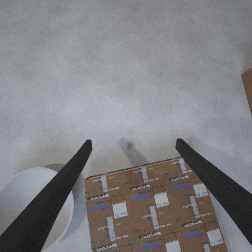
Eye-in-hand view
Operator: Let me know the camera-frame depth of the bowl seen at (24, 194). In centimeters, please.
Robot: Estimated at 16.8 cm.
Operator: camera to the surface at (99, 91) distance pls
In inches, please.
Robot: Somewhere near 8.4 in.
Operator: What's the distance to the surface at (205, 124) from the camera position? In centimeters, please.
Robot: The depth is 20.8 cm.
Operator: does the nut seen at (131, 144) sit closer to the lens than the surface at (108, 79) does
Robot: Yes.
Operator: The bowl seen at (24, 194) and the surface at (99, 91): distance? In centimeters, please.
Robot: It's about 19.1 cm.
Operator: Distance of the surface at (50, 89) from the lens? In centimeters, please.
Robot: That's 21.1 cm.
